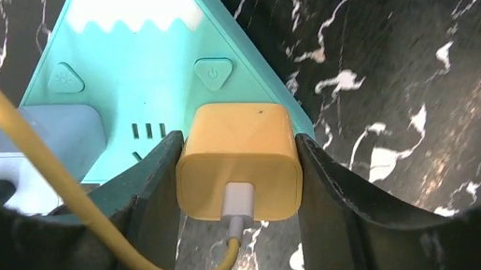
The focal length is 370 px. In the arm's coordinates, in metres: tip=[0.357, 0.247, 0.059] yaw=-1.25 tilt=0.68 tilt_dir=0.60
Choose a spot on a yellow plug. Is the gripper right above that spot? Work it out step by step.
Yellow plug: pixel (239, 142)
Spot straight below the gripper: (240, 140)
Error right in the picture: about 0.006 m
Error up in the picture: about 0.008 m
Picture right, in the arm's axes = (cos(yaw), sin(yaw)) = (cos(-1.25), sin(-1.25)) = (0.315, -0.949)
Picture up, in the arm's axes = (-sin(yaw), cos(yaw)) = (0.949, 0.315)
Move = error right * picture right + error up * picture up = 0.006 * (0.315, -0.949) + 0.008 * (0.949, 0.315) = (0.009, -0.003) m
Target = tip + move = (0.357, 0.247) + (0.009, -0.003) = (0.366, 0.244) m
Length of the move = sqrt(0.009^2 + (-0.003)^2) = 0.009 m
Lined up (within 0.02 m)? 0.009 < 0.02, so yes
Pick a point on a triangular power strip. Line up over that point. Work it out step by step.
Triangular power strip: pixel (146, 47)
Spot straight below the gripper: (240, 140)
Error right in the picture: about -0.040 m
Error up in the picture: about 0.036 m
Picture right, in the arm's axes = (cos(yaw), sin(yaw)) = (cos(-1.25), sin(-1.25)) = (0.315, -0.949)
Picture up, in the arm's axes = (-sin(yaw), cos(yaw)) = (0.949, 0.315)
Move = error right * picture right + error up * picture up = -0.040 * (0.315, -0.949) + 0.036 * (0.949, 0.315) = (0.022, 0.049) m
Target = tip + move = (0.357, 0.247) + (0.022, 0.049) = (0.379, 0.296) m
Length of the move = sqrt(0.022^2 + 0.049^2) = 0.054 m
Already lined up (within 0.02 m)? 0.054 >= 0.02, so no
